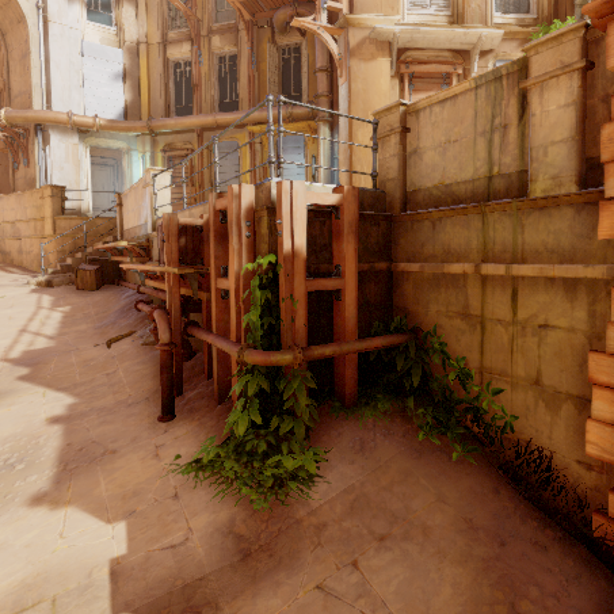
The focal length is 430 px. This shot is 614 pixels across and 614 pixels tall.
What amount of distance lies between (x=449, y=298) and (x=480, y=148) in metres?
1.78

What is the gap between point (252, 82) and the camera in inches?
687

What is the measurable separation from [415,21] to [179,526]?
1164cm

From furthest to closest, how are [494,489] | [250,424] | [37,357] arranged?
[37,357] > [250,424] > [494,489]

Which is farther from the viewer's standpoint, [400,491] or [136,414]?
[136,414]

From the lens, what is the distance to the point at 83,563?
156 inches

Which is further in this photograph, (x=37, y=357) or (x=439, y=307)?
(x=37, y=357)

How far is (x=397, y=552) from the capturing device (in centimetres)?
376

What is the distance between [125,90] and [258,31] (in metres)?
6.46

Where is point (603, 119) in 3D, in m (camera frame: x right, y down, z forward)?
(2.63, -1.66, 3.53)

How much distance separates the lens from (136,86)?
1946cm

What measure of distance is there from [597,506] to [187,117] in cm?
1858

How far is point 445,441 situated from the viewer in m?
4.89

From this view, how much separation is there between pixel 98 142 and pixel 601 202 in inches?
806

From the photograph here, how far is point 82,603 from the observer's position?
3.58m

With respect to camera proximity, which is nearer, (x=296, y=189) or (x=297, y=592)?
(x=297, y=592)

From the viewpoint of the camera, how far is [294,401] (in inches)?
195

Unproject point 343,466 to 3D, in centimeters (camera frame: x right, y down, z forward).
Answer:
(41, 166, 466)

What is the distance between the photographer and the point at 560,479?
412 centimetres

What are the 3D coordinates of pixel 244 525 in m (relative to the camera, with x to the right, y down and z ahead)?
(-0.55, 1.99, 4.19)

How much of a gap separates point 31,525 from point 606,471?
528 cm

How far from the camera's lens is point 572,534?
373 centimetres

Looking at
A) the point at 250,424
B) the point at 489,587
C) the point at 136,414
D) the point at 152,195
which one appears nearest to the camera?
the point at 489,587
